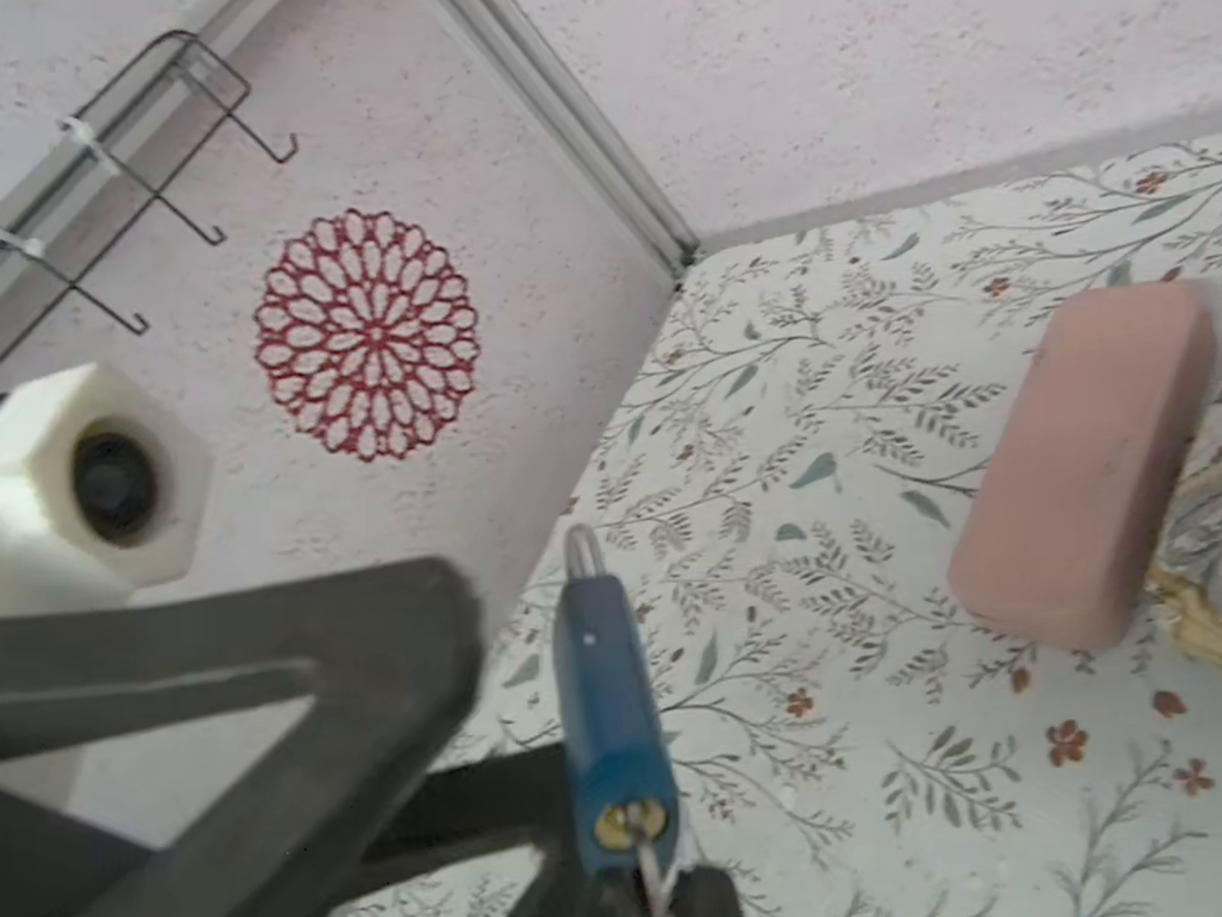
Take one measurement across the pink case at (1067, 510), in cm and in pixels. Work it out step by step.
Physical span ~ 16.4 cm
Edge pixels: (1025, 636), (1144, 285)
Apparent span = sqrt((1144 - 1025)**2 + (636 - 285)**2) = 371 px
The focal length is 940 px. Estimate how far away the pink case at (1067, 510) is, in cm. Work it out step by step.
Depth = focal length * physical span / apparent span = 940 * 16.4 / 371 = 41.6 cm
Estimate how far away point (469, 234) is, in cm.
74.1
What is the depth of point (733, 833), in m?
0.431
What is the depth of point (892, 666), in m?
0.431
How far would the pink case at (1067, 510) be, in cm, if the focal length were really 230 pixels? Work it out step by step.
Depth = focal length * physical span / apparent span = 230 * 16.4 / 371 = 10.2 cm
